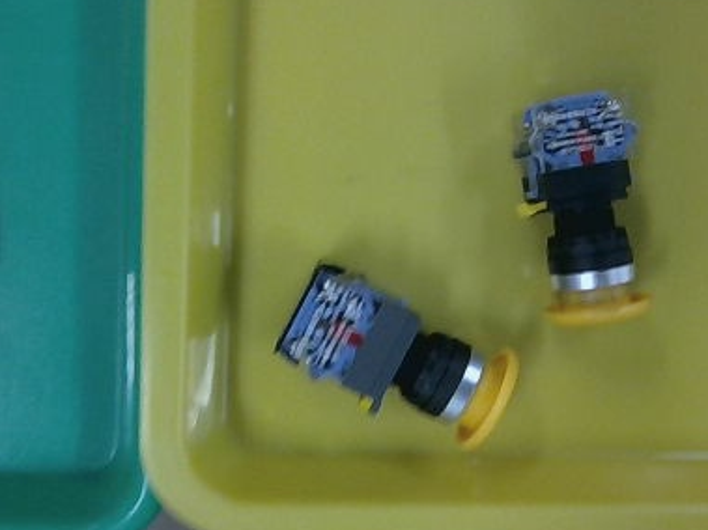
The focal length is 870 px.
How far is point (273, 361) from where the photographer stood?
0.312 m

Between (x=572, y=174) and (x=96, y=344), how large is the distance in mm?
172

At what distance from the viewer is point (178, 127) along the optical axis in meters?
0.271

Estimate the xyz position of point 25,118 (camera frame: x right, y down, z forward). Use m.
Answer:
(-0.108, -0.048, 0.297)

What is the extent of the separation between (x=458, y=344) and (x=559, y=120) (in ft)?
0.267

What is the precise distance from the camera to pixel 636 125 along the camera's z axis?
31.0 cm

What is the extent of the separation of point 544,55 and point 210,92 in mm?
117

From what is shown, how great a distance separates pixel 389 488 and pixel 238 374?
6.7cm

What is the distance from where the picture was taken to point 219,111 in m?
0.289

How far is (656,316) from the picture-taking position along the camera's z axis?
0.320 m

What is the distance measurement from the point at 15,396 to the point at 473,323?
16.1 centimetres

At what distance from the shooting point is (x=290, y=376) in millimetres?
313

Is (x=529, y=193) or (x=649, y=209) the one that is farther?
(x=649, y=209)

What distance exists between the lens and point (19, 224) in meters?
0.301

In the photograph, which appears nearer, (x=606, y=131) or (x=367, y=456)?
(x=606, y=131)

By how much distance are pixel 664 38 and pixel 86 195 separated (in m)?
0.210

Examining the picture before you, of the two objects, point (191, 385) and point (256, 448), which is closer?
point (191, 385)

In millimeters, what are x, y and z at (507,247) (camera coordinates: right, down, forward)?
(56, -6, 313)

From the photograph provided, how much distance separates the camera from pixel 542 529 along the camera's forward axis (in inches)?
11.72

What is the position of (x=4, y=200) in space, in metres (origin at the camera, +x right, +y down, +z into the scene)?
(-0.116, -0.021, 0.300)

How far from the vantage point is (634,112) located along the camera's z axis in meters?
0.310
